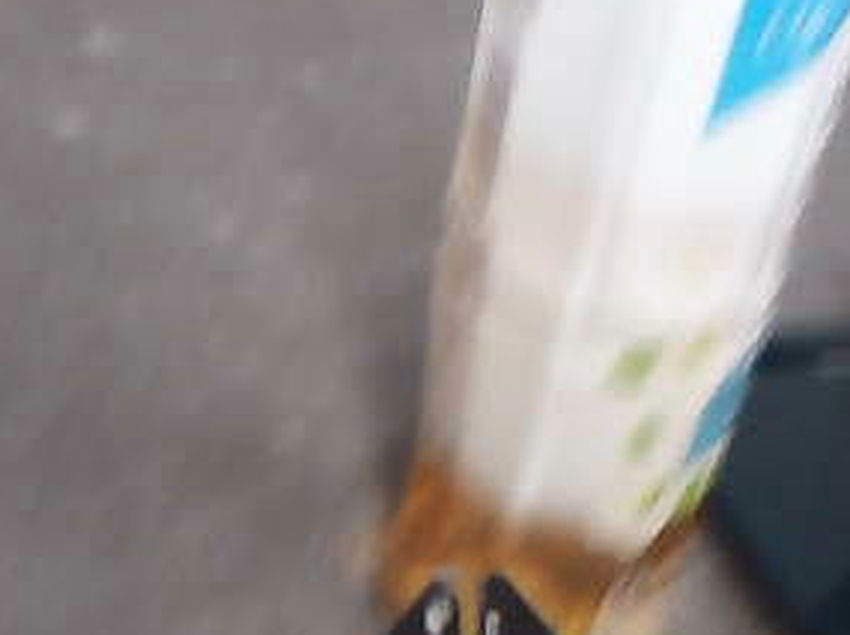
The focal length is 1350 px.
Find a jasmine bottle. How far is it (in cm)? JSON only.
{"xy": [642, 177], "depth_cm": 21.9}
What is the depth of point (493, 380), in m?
0.25
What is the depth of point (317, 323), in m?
0.40
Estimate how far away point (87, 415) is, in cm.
35.1
